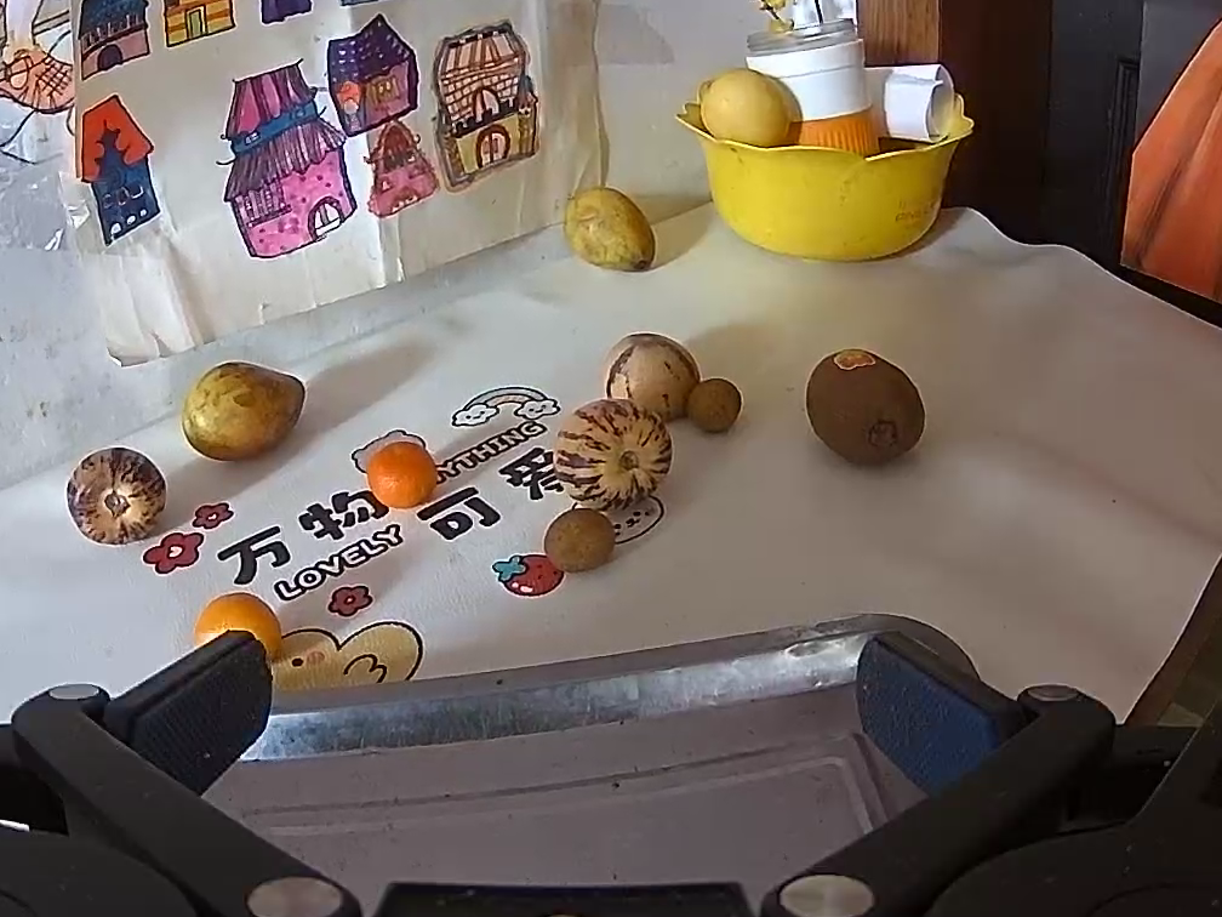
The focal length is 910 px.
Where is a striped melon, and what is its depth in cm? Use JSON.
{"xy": [610, 453], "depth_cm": 39.8}
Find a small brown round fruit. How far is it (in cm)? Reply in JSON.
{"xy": [118, 491], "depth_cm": 41.2}
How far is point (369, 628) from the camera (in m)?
0.374
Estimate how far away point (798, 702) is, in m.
0.312
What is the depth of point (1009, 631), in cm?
32.8
